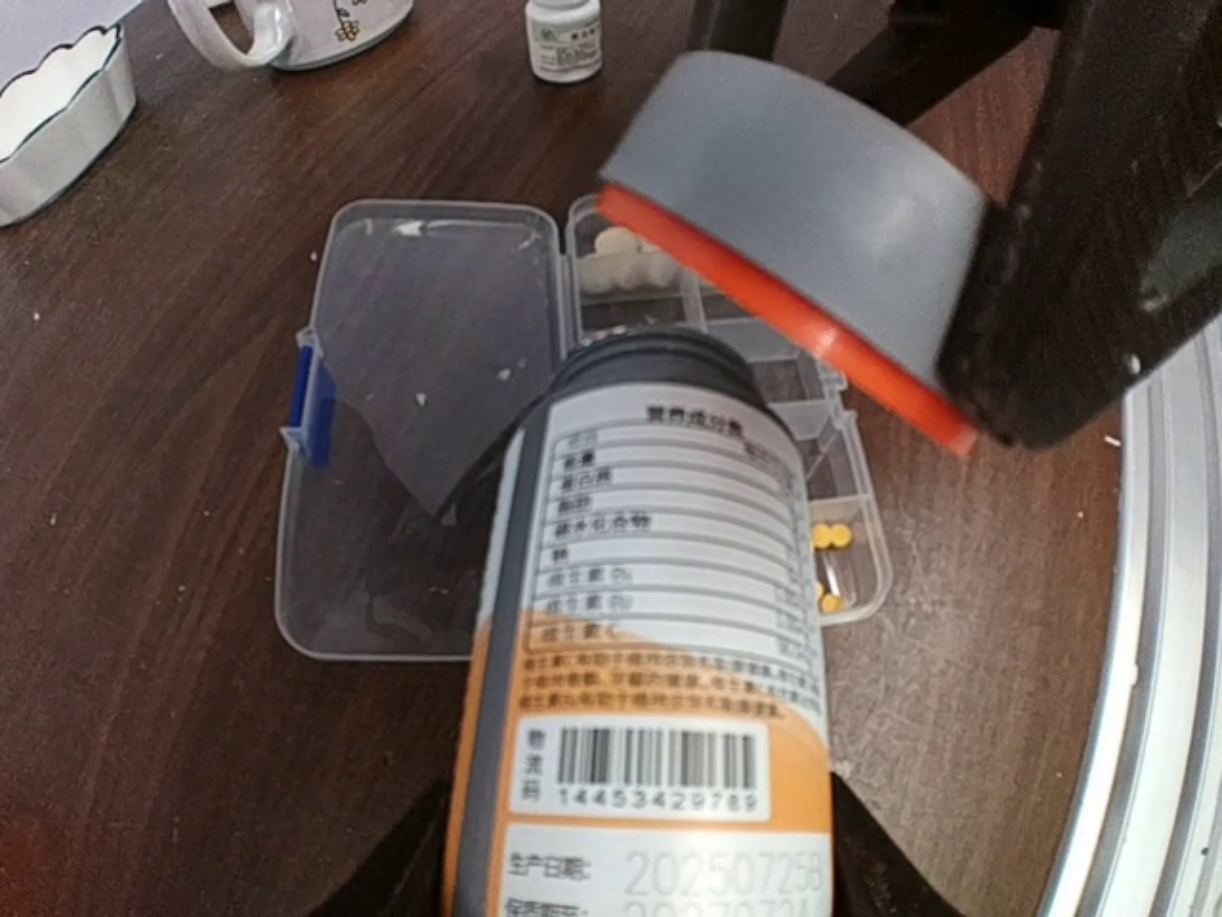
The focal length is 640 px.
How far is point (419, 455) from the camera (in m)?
0.163
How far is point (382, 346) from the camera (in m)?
0.176
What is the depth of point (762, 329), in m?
0.168
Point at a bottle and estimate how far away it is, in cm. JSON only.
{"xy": [659, 574], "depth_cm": 7.3}
